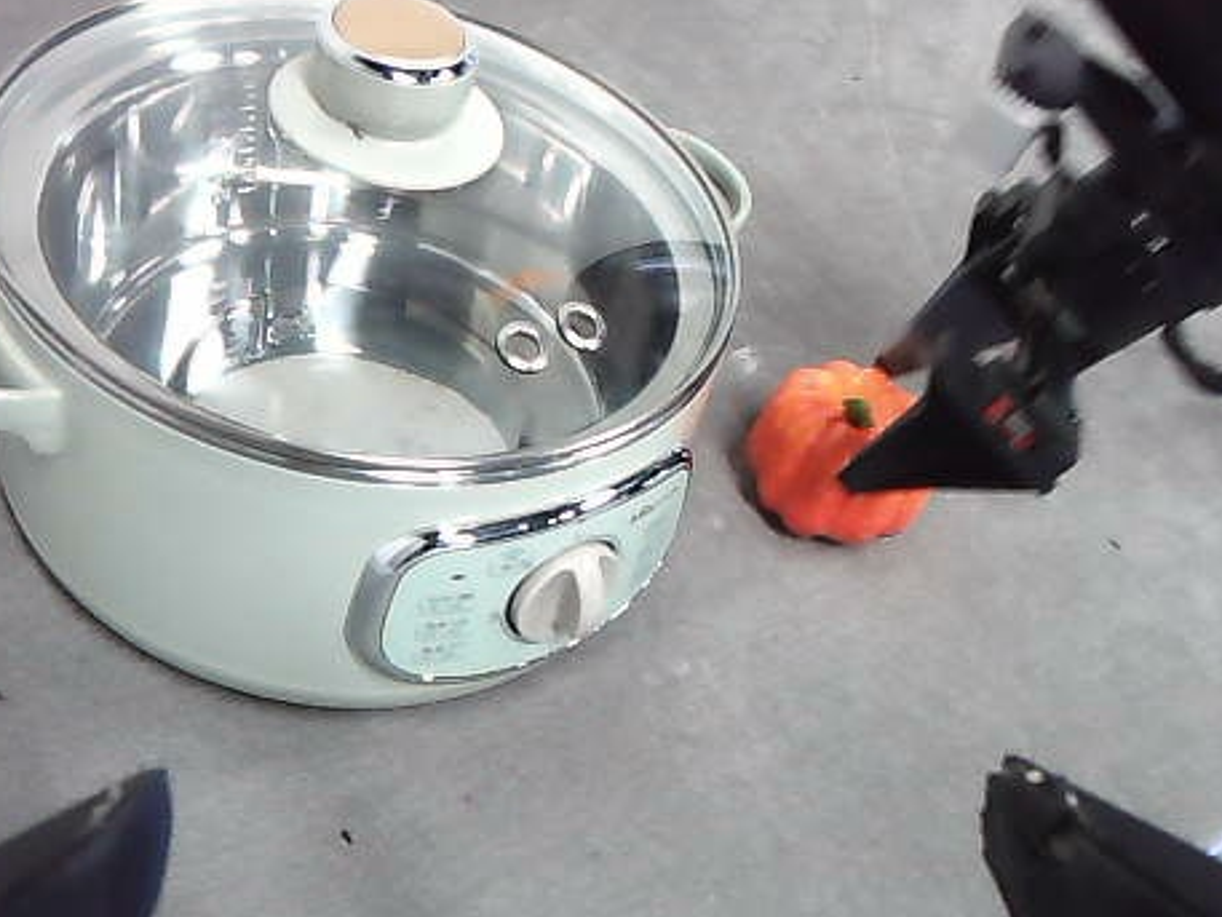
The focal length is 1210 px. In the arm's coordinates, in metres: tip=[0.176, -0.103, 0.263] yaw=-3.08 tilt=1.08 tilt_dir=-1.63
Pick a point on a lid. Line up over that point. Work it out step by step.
Lid: pixel (453, 268)
Spot straight below the gripper: below the picture
Error right in the picture ≈ -0.013 m
Error up in the picture ≈ 0.344 m
Picture right, in the arm's axes = (cos(yaw), sin(yaw)) = (cos(-3.08), sin(-3.08)) = (-0.998, -0.062)
Picture up, in the arm's axes = (-sin(yaw), cos(yaw)) = (0.062, -0.998)
Move = error right × picture right + error up × picture up = -0.013 × (-0.998, -0.062) + 0.344 × (0.062, -0.998) = (0.034, -0.343) m
New position = tip + move = (0.176, -0.103) + (0.034, -0.343) = (0.210, -0.446) m
Distance to move = √(0.034² + (-0.343)²) = 0.345 m
Lined up already (within 0.02 m)? 0.345 ≥ 0.02, so no
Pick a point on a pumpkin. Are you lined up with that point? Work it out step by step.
Pumpkin: pixel (827, 410)
Spot straight below the gripper: below the picture
Error right in the picture ≈ 0.150 m
Error up in the picture ≈ 0.313 m
Picture right, in the arm's axes = (cos(yaw), sin(yaw)) = (cos(-3.08), sin(-3.08)) = (-0.998, -0.062)
Picture up, in the arm's axes = (-sin(yaw), cos(yaw)) = (0.062, -0.998)
Move = error right × picture right + error up × picture up = 0.150 × (-0.998, -0.062) + 0.313 × (0.062, -0.998) = (-0.130, -0.322) m
New position = tip + move = (0.176, -0.103) + (-0.130, -0.322) = (0.046, -0.425) m
Distance to move = √((-0.130)² + (-0.322)²) = 0.347 m
Lined up (within 0.02 m)? 0.347 ≥ 0.02, so no
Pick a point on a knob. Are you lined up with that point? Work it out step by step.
Knob: pixel (560, 602)
Spot straight below the gripper: below the picture
Error right in the picture ≈ 0.032 m
Error up in the picture ≈ 0.172 m
Picture right, in the arm's axes = (cos(yaw), sin(yaw)) = (cos(-3.08), sin(-3.08)) = (-0.998, -0.062)
Picture up, in the arm's axes = (-sin(yaw), cos(yaw)) = (0.062, -0.998)
Move = error right × picture right + error up × picture up = 0.032 × (-0.998, -0.062) + 0.172 × (0.062, -0.998) = (-0.021, -0.174) m
New position = tip + move = (0.176, -0.103) + (-0.021, -0.174) = (0.155, -0.277) m
Distance to move = √((-0.021)² + (-0.174)²) = 0.175 m
Lined up (within 0.02 m)? 0.175 ≥ 0.02, so no
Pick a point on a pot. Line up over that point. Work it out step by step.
Pot: pixel (354, 300)
Spot straight below the gripper: below the picture
Error right in the picture ≈ -0.051 m
Error up in the picture ≈ 0.346 m
Picture right, in the arm's axes = (cos(yaw), sin(yaw)) = (cos(-3.08), sin(-3.08)) = (-0.998, -0.062)
Picture up, in the arm's axes = (-sin(yaw), cos(yaw)) = (0.062, -0.998)
Move = error right × picture right + error up × picture up = -0.051 × (-0.998, -0.062) + 0.346 × (0.062, -0.998) = (0.072, -0.342) m
New position = tip + move = (0.176, -0.103) + (0.072, -0.342) = (0.248, -0.445) m
Distance to move = √(0.072² + (-0.342)²) = 0.349 m
Lined up already (within 0.02 m)? 0.349 ≥ 0.02, so no
